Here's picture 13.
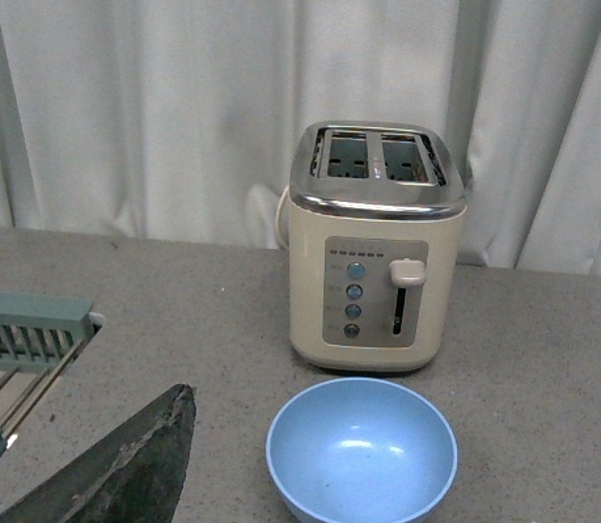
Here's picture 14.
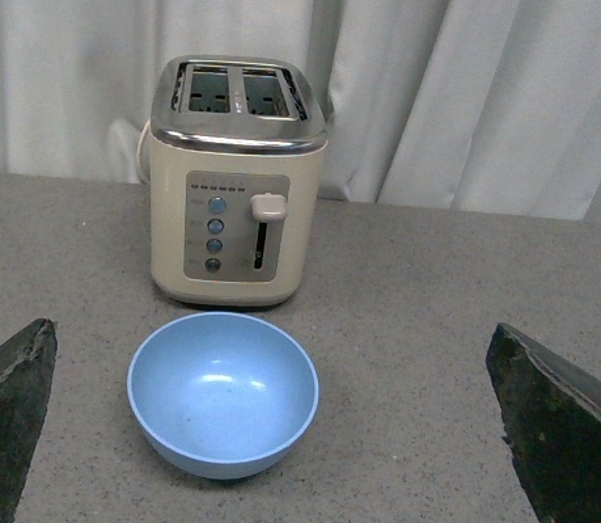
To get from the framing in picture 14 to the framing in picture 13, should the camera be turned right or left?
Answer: Left
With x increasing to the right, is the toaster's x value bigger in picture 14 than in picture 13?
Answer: No
